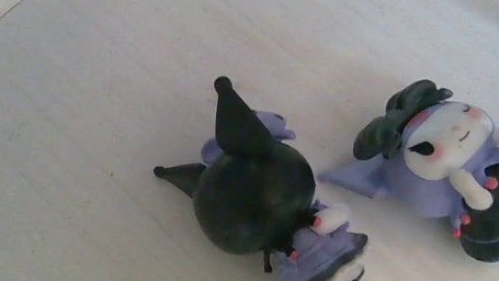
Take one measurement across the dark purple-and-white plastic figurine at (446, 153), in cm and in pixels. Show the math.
Actual size ~ 3.4 cm
Endpoints: (416, 212), (471, 106)
Apparent size = sqrt((471 - 416)**2 + (212 - 106)**2) = 119 px
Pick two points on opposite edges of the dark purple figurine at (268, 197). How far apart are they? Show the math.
Actual size ~ 3.5 cm
Endpoints: (214, 243), (307, 165)
Apparent size = sqrt((307 - 214)**2 + (243 - 165)**2) = 121 px
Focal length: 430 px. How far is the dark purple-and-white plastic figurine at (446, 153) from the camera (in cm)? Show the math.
Distance from the camera = focal length * actual size / apparent size = 430 * 3.4 / 119 = 12.3 cm
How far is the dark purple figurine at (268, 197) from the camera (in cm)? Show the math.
Distance from the camera = focal length * actual size / apparent size = 430 * 3.5 / 121 = 12.4 cm
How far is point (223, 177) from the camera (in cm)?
12.1
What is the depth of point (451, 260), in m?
0.141
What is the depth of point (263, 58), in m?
0.163
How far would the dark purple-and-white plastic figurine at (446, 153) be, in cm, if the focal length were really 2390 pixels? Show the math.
Distance from the camera = focal length * actual size / apparent size = 2390 * 3.4 / 119 = 68.3 cm
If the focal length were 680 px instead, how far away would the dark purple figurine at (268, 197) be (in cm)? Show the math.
Distance from the camera = focal length * actual size / apparent size = 680 * 3.5 / 121 = 19.7 cm
